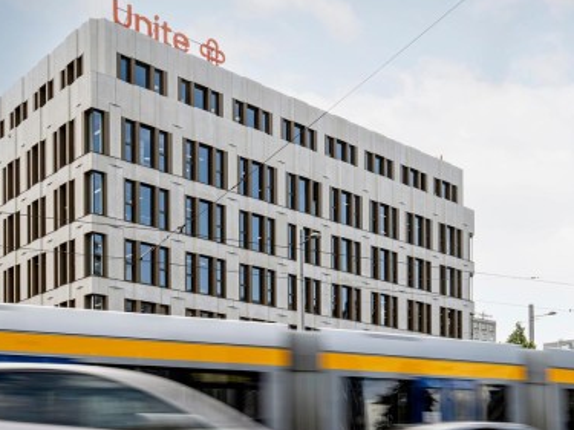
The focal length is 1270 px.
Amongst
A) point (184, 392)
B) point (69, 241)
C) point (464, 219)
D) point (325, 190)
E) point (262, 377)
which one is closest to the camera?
point (184, 392)

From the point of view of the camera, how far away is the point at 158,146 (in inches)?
2277

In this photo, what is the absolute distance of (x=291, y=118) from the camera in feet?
216

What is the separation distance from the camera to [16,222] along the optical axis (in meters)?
61.5

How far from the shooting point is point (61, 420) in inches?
383

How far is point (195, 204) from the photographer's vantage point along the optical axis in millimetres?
59299

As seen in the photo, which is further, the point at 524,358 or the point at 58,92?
the point at 58,92

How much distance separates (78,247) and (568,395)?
34081 millimetres

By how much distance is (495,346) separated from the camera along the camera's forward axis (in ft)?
73.6

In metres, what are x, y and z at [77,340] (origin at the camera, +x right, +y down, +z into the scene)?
(-3.02, 1.81, 18.66)

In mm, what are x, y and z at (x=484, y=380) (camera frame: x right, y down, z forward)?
(3415, 2864, 21877)

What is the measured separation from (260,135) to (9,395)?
54004mm

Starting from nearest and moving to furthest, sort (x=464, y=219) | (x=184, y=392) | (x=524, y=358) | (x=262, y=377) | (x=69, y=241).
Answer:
(x=184, y=392), (x=262, y=377), (x=524, y=358), (x=69, y=241), (x=464, y=219)

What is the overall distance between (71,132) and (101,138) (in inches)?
83.5

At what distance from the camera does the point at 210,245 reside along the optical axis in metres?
59.4

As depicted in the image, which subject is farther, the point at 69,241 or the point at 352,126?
the point at 352,126

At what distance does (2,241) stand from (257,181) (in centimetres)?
1281

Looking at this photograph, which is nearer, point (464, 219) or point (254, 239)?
point (254, 239)

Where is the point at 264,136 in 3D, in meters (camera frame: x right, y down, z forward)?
(-1.13, -3.90, 63.63)

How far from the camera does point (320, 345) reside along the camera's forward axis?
20.0m

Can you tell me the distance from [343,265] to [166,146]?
14110 millimetres

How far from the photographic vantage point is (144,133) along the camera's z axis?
57267 millimetres

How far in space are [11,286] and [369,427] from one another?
144 feet
